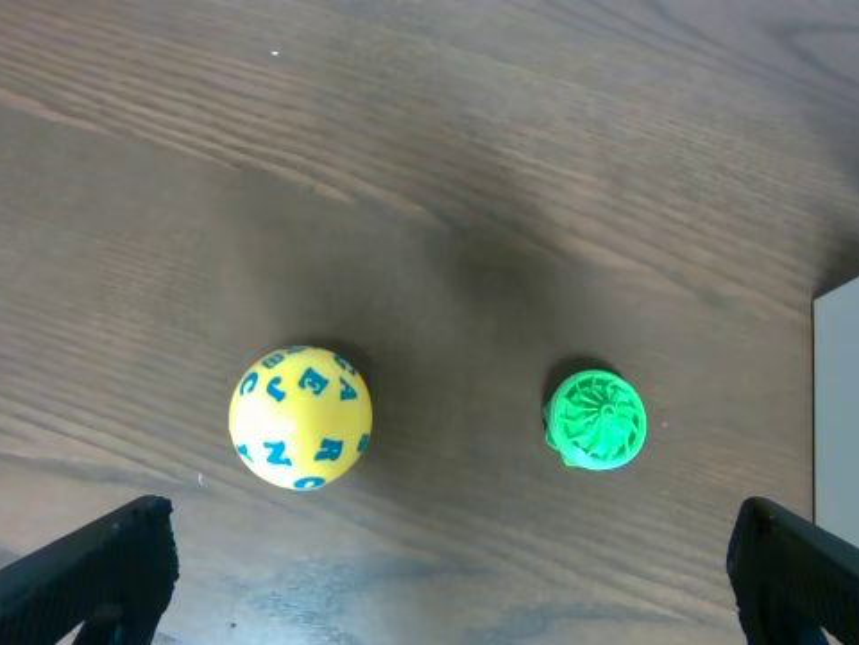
Looking at this photo, which side of the green ball seen at x=596, y=420 holds the yellow lettered ball seen at x=301, y=418, left or right? Answer: left
To swap the green ball seen at x=596, y=420 and the yellow lettered ball seen at x=301, y=418, which way should someone at the camera slide the green ball seen at x=596, y=420, right or left? Answer: left
